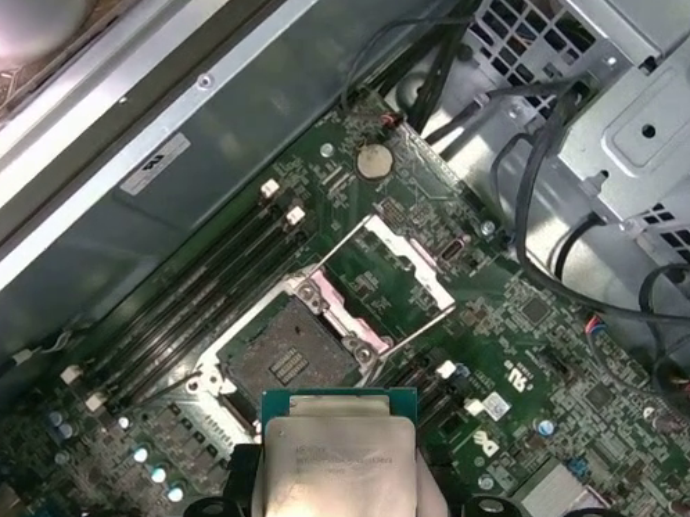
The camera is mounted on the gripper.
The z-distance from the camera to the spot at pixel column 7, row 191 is 0.326 m.
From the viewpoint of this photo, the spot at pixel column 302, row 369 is 0.303 m away.
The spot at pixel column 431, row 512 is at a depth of 0.136 m.
